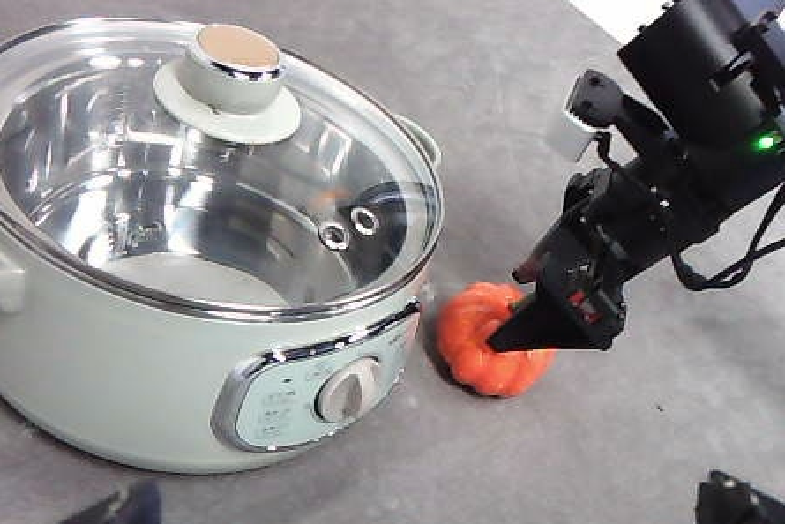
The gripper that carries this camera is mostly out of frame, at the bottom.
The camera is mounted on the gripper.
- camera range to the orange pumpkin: 53.8 centimeters
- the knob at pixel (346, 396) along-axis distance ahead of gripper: 25.5 centimeters
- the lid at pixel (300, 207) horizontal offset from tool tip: Left 8.4 centimeters
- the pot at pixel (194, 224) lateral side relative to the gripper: Left
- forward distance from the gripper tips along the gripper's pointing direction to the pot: 40.1 centimeters
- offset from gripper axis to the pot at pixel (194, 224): Left 15.5 centimeters, then down 4.1 centimeters
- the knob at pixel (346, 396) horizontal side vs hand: Left
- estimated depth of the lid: 51.3 centimeters
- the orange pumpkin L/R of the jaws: Right
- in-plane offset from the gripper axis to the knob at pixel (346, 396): Left 4.3 centimeters, then down 9.7 centimeters
